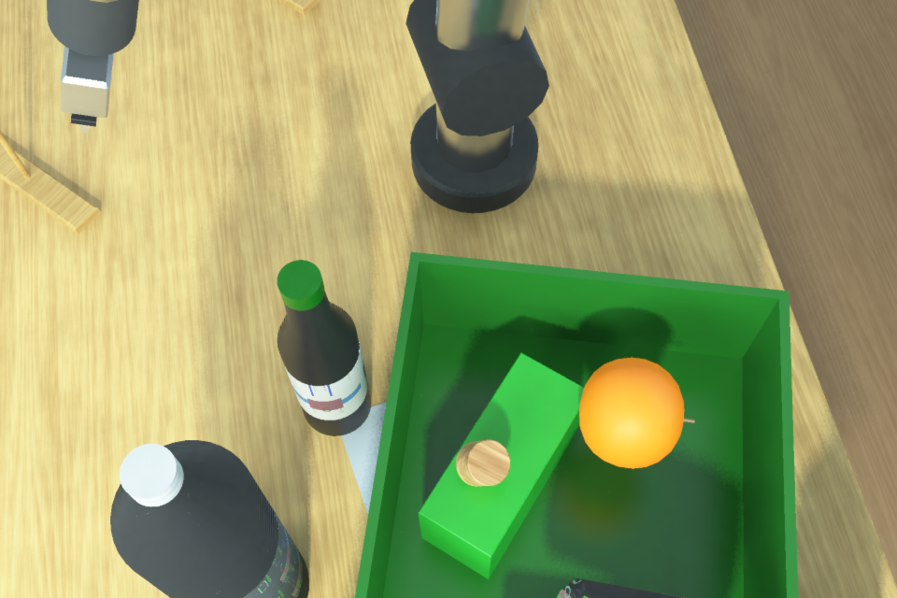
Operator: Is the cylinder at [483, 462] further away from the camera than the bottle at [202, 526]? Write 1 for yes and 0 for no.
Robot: 1
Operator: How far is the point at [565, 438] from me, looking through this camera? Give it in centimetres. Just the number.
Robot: 80.7
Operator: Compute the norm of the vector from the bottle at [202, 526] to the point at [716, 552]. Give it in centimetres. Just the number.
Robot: 44.1
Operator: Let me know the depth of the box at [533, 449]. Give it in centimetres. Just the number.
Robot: 77.5
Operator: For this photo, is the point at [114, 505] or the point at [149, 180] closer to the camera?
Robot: point at [114, 505]
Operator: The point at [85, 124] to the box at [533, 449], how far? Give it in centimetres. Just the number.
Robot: 40.1
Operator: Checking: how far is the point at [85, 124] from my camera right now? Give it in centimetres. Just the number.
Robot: 69.4
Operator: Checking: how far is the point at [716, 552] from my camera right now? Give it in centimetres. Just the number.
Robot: 81.8
